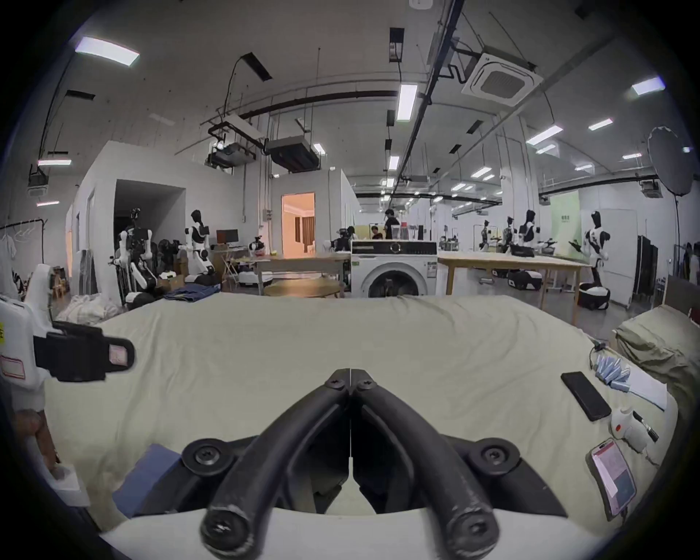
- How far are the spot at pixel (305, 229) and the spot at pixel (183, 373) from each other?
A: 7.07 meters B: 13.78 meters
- A: 7.07 meters
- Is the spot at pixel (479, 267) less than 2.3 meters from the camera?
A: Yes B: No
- A: Yes
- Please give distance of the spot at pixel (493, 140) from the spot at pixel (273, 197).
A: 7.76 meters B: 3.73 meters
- A: 7.76 meters
